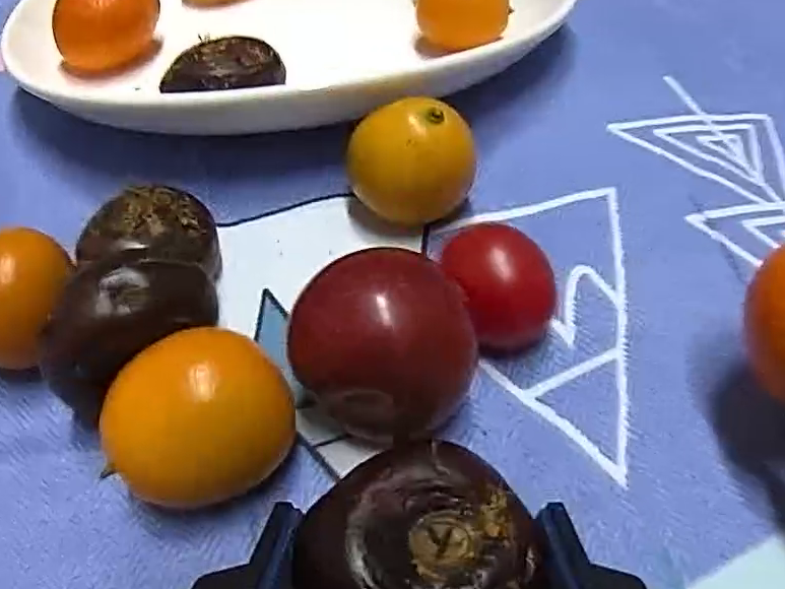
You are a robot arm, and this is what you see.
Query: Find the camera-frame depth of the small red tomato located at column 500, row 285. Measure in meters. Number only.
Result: 0.141
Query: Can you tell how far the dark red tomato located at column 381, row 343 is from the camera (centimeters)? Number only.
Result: 11.7
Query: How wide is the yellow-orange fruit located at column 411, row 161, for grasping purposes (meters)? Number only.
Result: 0.036
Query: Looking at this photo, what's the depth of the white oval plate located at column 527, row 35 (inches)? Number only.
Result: 7.2
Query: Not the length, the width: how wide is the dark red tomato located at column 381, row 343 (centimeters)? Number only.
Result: 3.7
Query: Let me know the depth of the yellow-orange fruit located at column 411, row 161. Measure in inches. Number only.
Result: 6.1
